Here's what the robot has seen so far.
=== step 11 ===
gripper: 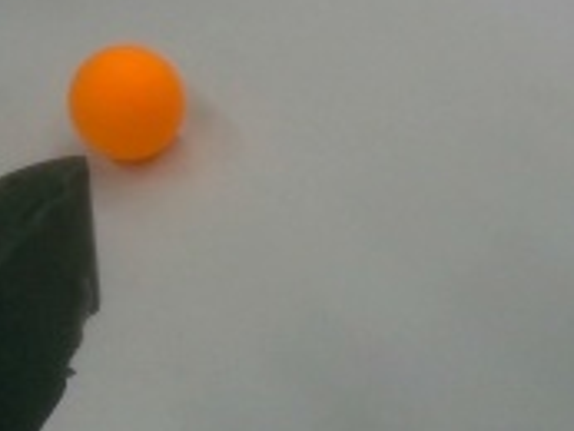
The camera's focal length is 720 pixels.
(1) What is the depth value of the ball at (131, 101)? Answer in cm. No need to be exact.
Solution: 24
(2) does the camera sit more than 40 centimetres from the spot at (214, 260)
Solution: nope
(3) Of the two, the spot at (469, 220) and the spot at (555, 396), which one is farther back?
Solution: spot at (469, 220)
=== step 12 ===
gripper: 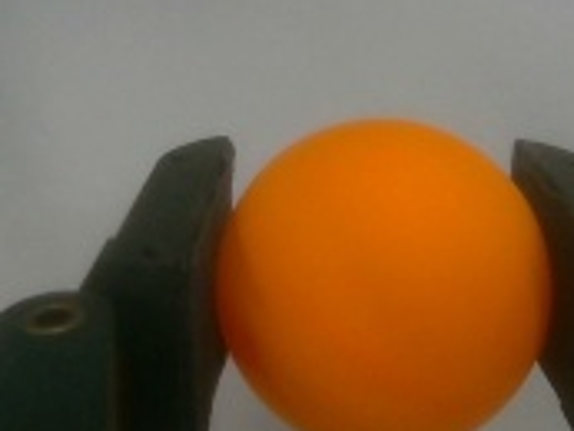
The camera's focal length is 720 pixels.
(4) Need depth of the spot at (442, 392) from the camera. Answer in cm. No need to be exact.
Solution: 7
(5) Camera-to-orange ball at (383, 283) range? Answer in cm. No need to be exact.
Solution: 7
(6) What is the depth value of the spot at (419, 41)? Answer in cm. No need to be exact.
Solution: 19
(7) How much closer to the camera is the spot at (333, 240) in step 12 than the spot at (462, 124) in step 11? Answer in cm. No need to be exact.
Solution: 21
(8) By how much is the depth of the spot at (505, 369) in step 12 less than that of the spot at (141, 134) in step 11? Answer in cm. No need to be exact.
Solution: 17
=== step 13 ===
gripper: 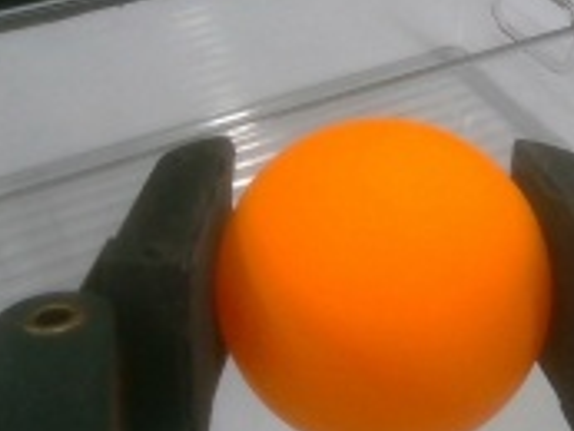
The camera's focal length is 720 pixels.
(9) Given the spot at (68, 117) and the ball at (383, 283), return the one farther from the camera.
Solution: spot at (68, 117)
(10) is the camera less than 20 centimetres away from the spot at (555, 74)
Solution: nope
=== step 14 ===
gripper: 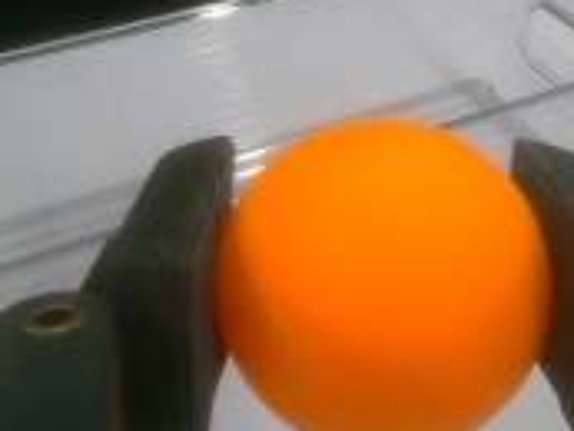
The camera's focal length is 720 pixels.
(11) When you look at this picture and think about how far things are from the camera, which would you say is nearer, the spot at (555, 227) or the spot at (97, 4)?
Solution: spot at (555, 227)
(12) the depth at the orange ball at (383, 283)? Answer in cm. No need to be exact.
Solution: 7
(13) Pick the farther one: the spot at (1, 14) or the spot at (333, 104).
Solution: spot at (1, 14)
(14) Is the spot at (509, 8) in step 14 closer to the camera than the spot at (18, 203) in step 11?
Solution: nope
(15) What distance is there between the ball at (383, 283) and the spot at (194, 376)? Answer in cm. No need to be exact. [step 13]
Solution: 2
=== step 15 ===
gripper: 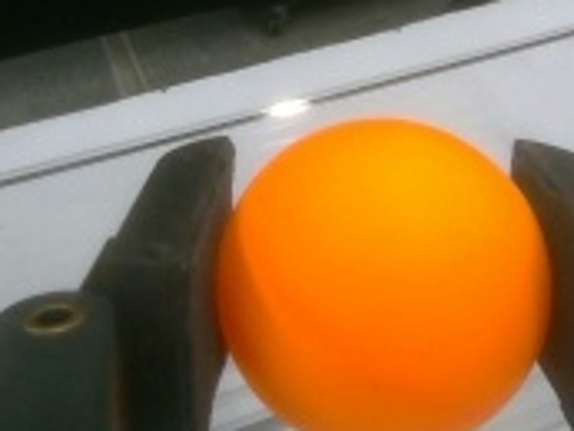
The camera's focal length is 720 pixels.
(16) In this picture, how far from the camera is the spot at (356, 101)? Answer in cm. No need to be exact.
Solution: 23
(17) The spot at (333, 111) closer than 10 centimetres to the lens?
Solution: nope
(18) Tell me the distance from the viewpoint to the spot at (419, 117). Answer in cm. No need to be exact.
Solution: 25
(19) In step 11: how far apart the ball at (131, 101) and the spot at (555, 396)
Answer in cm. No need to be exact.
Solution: 16
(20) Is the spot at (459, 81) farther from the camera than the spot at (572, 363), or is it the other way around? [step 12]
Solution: spot at (459, 81)
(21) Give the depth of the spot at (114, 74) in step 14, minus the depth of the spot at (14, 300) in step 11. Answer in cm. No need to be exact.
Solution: 19
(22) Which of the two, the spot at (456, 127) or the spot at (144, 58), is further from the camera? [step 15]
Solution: spot at (144, 58)
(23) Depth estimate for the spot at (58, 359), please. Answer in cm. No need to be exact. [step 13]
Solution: 6
